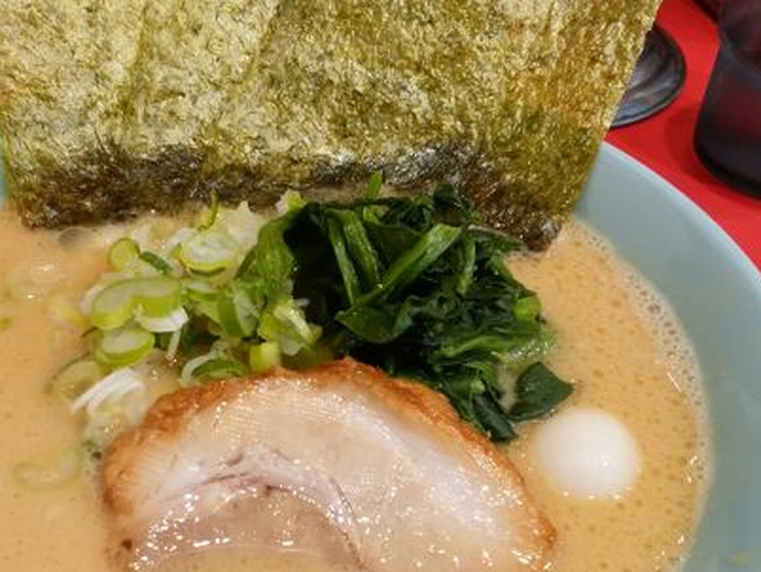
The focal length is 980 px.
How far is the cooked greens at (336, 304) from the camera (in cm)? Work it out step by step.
Edge pixels: (54, 386), (571, 383)
True size ≈ 12.0 cm
Apparent size = √((571 − 54)² + (386 − 383)²) = 517 px
Distance from the camera = focal length × true size ÷ apparent size = 980 × 12.0 ÷ 517 = 22.7 cm
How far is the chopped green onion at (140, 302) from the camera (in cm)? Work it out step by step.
Edge pixels: (87, 311), (180, 289)
True size ≈ 2.2 cm
Apparent size = √((180 − 87)² + (311 − 289)²) = 96 px
Distance from the camera = focal length × true size ÷ apparent size = 980 × 2.2 ÷ 96 = 22.5 cm
